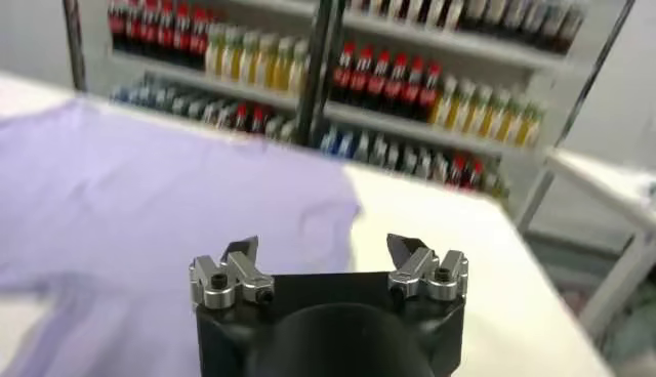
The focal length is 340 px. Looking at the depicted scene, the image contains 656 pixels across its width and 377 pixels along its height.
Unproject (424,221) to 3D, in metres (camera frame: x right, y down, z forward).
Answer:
(0.109, 0.034, 0.397)

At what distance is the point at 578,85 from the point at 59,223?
62.44 inches

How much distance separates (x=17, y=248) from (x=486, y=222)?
46.8cm

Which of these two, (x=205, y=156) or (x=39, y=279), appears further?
(x=205, y=156)

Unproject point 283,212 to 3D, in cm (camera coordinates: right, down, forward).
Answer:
(-5.3, 2.2, 37.4)

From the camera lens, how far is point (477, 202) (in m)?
0.46

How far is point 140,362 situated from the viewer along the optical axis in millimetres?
218

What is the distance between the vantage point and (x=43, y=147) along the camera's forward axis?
1.276 ft

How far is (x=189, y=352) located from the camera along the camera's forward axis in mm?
229

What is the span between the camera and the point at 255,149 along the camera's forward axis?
1.540ft

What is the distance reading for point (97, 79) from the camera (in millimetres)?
1544

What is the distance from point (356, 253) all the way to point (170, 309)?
169mm

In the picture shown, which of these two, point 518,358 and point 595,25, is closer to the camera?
point 518,358

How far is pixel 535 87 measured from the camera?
1.33 m

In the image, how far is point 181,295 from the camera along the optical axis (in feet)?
0.87

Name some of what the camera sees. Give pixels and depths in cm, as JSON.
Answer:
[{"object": "shirt", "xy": [154, 194], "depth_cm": 35.8}]

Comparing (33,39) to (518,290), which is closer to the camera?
(518,290)

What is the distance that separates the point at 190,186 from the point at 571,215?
2.12 m
